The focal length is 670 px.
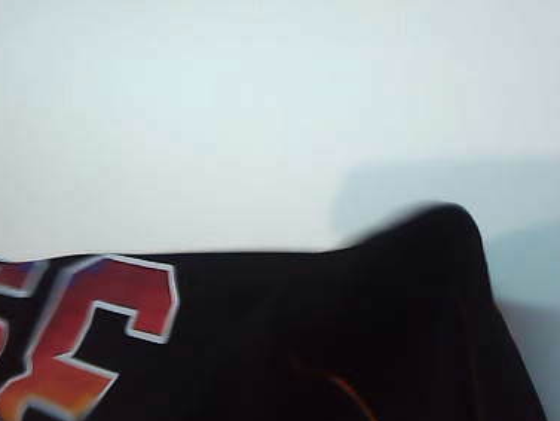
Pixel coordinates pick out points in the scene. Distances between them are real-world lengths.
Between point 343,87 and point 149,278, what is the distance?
0.103 meters

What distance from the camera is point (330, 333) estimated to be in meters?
0.200

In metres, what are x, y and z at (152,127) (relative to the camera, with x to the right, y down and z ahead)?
(-0.060, -0.039, 0.314)

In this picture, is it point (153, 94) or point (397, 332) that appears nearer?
point (397, 332)

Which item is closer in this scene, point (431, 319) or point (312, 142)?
point (431, 319)

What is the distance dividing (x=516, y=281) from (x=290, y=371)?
0.238 feet

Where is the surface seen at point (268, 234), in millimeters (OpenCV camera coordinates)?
(-5, 9, 259)

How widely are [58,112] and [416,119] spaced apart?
21.2 centimetres

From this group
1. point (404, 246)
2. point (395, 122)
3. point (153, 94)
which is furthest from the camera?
point (153, 94)

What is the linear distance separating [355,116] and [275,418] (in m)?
0.110

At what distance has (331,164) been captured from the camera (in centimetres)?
25.0

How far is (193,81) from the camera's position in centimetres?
30.5

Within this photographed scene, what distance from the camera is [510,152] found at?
0.698 feet

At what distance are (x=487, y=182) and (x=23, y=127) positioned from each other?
27.1cm

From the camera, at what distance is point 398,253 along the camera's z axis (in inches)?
7.28

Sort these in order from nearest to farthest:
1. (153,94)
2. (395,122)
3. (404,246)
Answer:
(404,246)
(395,122)
(153,94)

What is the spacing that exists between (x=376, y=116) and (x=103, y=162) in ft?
0.488

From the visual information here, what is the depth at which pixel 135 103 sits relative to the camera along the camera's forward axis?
1.067ft

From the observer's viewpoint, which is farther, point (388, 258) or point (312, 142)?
point (312, 142)

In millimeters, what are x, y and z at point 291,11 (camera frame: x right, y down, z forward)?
(5, -83, 279)

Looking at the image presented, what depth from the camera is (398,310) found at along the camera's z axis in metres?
0.193

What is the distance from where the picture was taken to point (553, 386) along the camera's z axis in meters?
0.192

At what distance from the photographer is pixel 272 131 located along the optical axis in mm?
270
